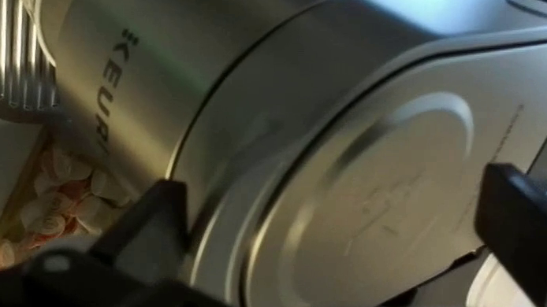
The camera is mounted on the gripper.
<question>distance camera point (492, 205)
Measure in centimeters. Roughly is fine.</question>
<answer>It's roughly 16 centimeters from the lens.</answer>
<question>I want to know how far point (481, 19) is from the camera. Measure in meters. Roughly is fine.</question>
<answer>It's roughly 0.19 meters from the lens.</answer>
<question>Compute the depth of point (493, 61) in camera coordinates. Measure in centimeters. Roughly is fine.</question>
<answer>Looks like 19 centimeters.</answer>
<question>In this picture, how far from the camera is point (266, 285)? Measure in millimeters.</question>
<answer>176 millimeters from the camera.</answer>
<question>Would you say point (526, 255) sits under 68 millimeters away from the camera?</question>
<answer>nope</answer>
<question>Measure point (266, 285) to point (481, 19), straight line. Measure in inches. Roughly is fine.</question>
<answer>Best guess: 4 inches.</answer>
